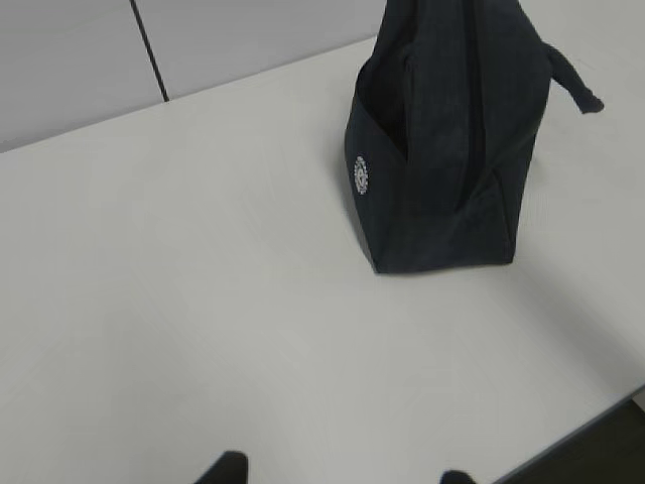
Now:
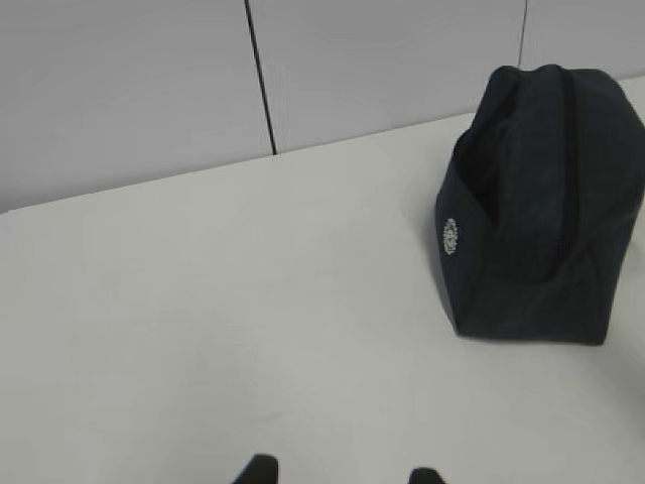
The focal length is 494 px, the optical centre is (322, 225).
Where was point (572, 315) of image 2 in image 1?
[483, 240]
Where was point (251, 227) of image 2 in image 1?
[149, 187]
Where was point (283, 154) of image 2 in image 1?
[176, 100]
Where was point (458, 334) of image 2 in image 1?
[377, 273]
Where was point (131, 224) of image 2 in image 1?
[7, 199]
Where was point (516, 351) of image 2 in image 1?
[433, 281]
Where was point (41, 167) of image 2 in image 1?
out of view
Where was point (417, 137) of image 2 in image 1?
[318, 69]
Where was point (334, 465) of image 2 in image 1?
[267, 426]
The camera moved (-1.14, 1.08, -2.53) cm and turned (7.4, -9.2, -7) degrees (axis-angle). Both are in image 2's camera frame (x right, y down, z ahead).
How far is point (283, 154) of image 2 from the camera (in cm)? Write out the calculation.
Match in image 1: (176, 100)
Lens distortion: small
Without the rotation = (176, 100) rotated by (-7.4, 9.2, 7) degrees = (273, 158)
Shift in x = 273 - 283 = -10 px
Pixels from centre = 273 - 322 = -49 px
Depth = (focal length · move right - pixels from centre · move ahead) / shift = (494 · (-1.14) - (-49) · (-2.53)) / (-10) = (-563.16 - 123.97) / (-10) = -687.13 / (-10) = 68.7 cm
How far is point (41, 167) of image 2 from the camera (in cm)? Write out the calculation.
Match in image 1: out of view, so can't triangulate
Estimated depth ≈ 63.5 cm
